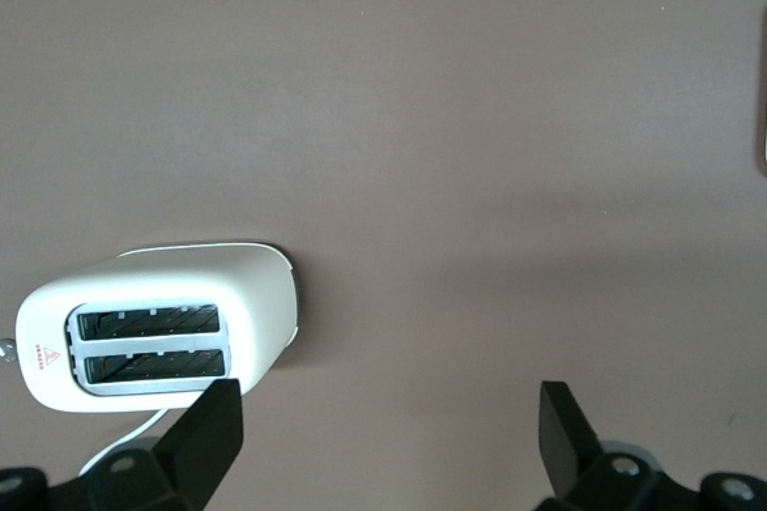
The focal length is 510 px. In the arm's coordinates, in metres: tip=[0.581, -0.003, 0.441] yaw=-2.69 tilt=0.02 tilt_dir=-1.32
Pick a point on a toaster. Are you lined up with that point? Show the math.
Toaster: at (158, 326)
Spot straight below the gripper: (413, 245)
Error right in the picture ≈ -0.238 m
Error up in the picture ≈ -0.056 m
Picture right, in the arm's axes = (cos(yaw), sin(yaw)) = (cos(-2.69), sin(-2.69)) = (-0.900, -0.436)
Picture up, in the arm's axes = (-sin(yaw), cos(yaw)) = (0.436, -0.900)
Move = error right × picture right + error up × picture up = -0.238 × (-0.900, -0.436) + (-0.056) × (0.436, -0.900) = (0.190, 0.154) m
Target = tip + move = (0.581, -0.003) + (0.190, 0.154) = (0.771, 0.151) m
Length of the move = √(0.190² + 0.154²) = 0.245 m
Lined up (within 0.02 m)? 0.245 ≥ 0.02, so no
